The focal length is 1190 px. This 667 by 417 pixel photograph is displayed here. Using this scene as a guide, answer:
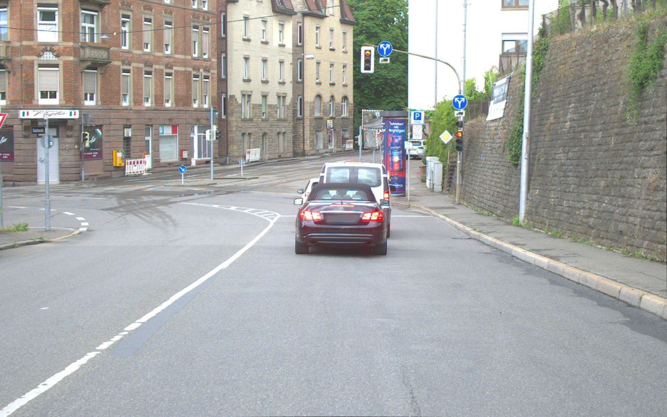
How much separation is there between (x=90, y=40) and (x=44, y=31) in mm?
3338

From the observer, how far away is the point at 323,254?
910 inches

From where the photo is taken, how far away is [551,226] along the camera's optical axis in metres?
30.0

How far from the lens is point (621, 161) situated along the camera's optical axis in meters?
23.5

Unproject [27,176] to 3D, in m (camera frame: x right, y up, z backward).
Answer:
(-18.17, 1.64, -71.21)

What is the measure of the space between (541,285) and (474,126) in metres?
30.7

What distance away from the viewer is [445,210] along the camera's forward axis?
46.3 meters

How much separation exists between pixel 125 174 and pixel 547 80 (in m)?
45.9

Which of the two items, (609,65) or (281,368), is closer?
(281,368)

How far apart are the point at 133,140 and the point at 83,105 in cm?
701

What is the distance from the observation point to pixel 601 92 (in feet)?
88.6

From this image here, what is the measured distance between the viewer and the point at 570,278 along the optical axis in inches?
749

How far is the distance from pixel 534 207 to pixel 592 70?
17.5 ft

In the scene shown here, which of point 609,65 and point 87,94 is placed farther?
point 87,94

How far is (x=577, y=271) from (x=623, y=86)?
720 cm

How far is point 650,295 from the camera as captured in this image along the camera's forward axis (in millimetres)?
14576

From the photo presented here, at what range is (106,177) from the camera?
2922 inches

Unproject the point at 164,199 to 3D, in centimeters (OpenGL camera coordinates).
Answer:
(-771, 21, -5507)

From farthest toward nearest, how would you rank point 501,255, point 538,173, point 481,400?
point 538,173 > point 501,255 > point 481,400

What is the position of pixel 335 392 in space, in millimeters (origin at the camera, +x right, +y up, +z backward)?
(28, -1299, -8289)

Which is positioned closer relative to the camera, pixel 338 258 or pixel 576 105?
pixel 338 258

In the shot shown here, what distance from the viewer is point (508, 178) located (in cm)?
3992

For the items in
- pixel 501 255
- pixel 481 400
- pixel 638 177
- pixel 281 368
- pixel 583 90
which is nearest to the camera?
pixel 481 400
